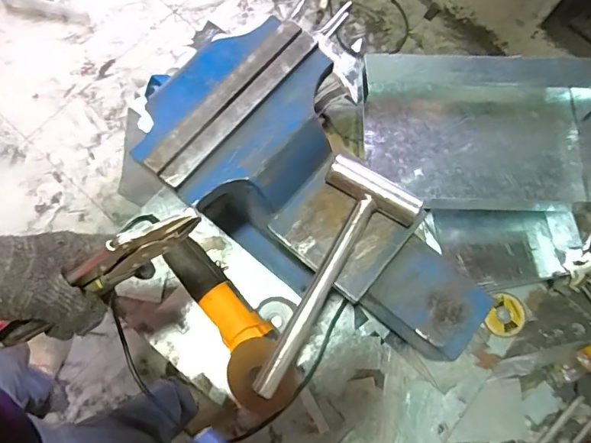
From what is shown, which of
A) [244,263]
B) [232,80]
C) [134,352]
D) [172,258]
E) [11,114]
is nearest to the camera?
[232,80]

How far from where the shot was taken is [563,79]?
0.75 m

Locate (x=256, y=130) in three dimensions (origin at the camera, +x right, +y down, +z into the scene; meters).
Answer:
(-0.046, -0.107, 0.546)

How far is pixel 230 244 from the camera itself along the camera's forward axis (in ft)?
2.53

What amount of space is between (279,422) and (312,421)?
5.0 cm

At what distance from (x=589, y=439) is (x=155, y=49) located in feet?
5.36

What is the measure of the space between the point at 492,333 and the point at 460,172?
0.867 feet

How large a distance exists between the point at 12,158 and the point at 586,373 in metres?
1.69

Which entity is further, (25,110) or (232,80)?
(25,110)

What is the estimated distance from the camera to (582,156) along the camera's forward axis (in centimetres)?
74.0

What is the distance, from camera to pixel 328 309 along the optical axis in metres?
0.74

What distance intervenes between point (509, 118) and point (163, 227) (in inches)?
24.26

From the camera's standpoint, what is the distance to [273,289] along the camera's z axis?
77.9 cm

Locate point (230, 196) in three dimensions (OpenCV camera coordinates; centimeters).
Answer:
(-10.6, -4.0, 75.6)

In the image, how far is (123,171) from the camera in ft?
4.36

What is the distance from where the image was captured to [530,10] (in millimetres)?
1268

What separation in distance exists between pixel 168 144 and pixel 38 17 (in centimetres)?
126.9

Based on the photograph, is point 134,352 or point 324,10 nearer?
point 134,352

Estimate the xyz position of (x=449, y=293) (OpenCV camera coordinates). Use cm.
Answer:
(19.8, 9.3, 59.8)

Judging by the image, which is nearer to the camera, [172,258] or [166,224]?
[166,224]

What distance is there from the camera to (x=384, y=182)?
567 millimetres

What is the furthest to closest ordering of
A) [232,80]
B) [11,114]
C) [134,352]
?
[11,114], [134,352], [232,80]

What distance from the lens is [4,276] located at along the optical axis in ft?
1.14
